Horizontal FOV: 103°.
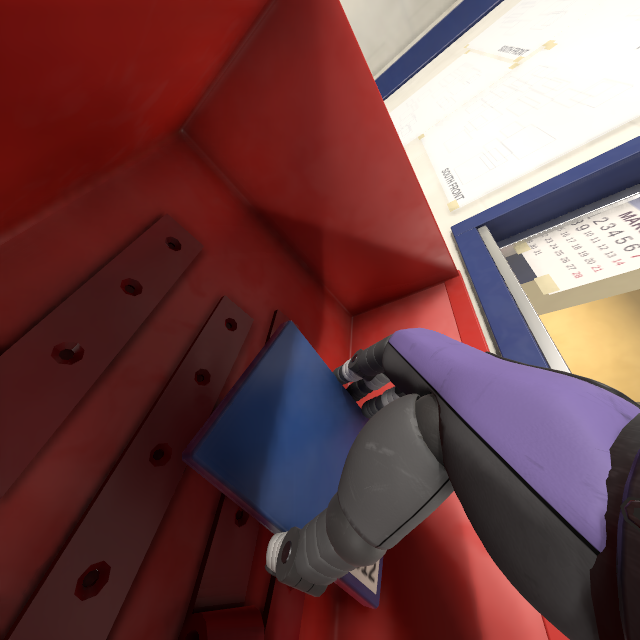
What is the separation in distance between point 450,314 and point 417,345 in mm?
233

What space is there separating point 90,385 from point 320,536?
13.0 centimetres

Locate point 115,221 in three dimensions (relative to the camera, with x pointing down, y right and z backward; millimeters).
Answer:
(-65, -136, -168)

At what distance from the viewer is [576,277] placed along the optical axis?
0.347m

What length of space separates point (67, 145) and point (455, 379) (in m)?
0.184

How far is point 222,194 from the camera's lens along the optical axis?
10.23 inches

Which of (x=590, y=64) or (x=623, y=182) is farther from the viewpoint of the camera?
(x=590, y=64)

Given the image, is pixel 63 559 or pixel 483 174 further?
pixel 483 174

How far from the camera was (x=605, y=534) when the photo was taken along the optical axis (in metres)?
0.037

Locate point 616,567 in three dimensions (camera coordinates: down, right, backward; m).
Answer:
(0.034, 0.040, -0.034)

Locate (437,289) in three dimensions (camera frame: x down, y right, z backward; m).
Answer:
(-0.041, 0.156, -0.336)

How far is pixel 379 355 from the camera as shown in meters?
0.139

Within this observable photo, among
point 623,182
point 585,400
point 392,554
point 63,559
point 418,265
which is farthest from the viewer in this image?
point 623,182

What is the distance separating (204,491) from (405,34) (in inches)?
129.14

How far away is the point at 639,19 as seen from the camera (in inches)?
19.79

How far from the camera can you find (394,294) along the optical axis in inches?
14.35

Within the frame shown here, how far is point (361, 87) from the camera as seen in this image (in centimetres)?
20.2

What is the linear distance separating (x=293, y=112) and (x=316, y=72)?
0.106 ft

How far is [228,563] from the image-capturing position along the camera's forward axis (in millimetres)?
152

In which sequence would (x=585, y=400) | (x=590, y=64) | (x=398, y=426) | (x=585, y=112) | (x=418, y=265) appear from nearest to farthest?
(x=585, y=400) < (x=398, y=426) < (x=418, y=265) < (x=585, y=112) < (x=590, y=64)

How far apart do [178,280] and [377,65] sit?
314.6 cm

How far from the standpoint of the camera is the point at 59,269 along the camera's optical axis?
0.137 metres

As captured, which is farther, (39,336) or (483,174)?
(483,174)
